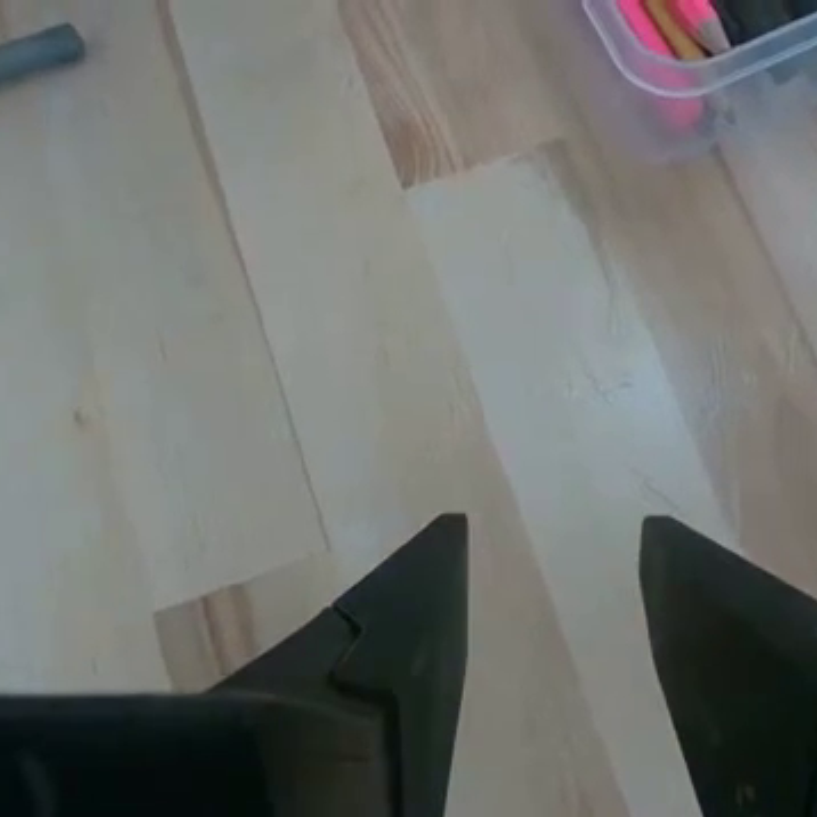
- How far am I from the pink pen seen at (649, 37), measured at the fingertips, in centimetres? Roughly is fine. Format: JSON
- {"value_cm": 14}
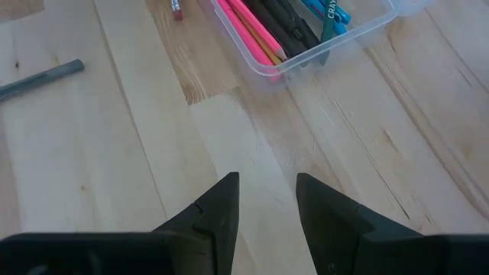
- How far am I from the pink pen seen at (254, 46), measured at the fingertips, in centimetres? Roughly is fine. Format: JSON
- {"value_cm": 13}
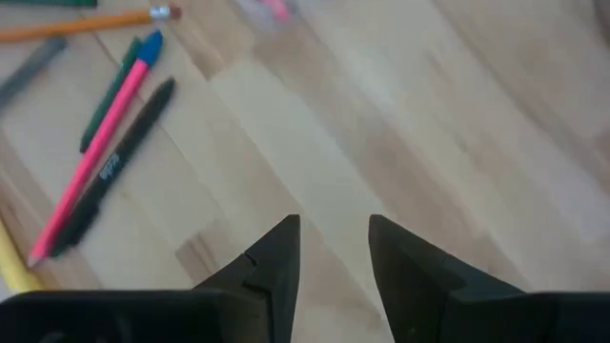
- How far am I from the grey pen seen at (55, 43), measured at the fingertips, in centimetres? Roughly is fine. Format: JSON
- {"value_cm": 25}
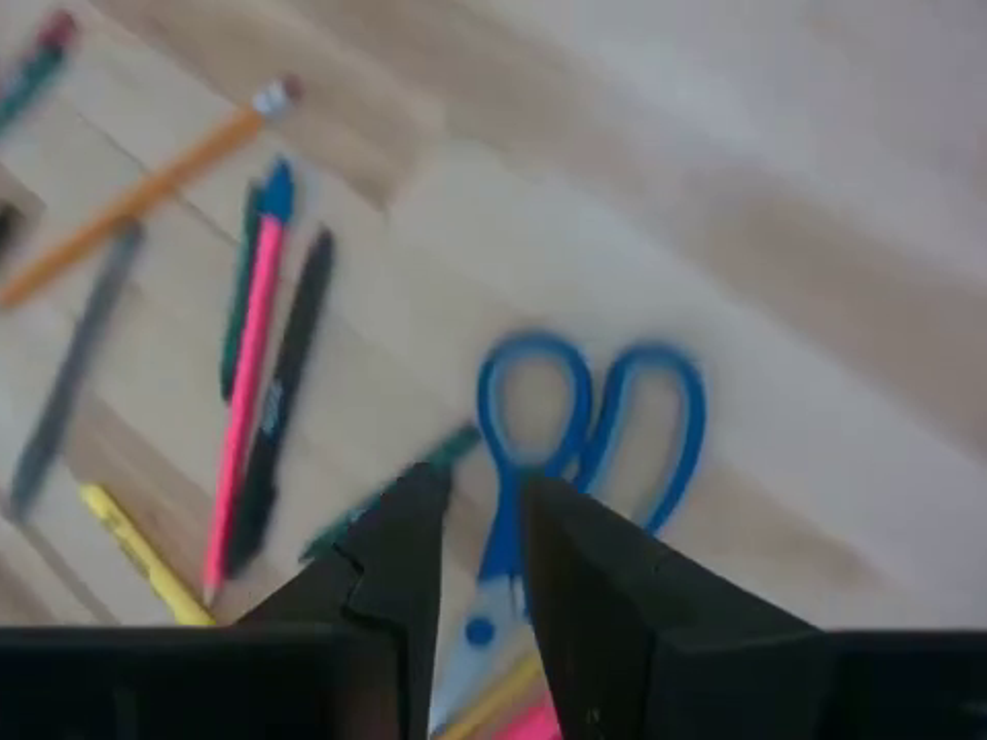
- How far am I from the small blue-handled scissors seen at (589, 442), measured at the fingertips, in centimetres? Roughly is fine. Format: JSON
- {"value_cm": 13}
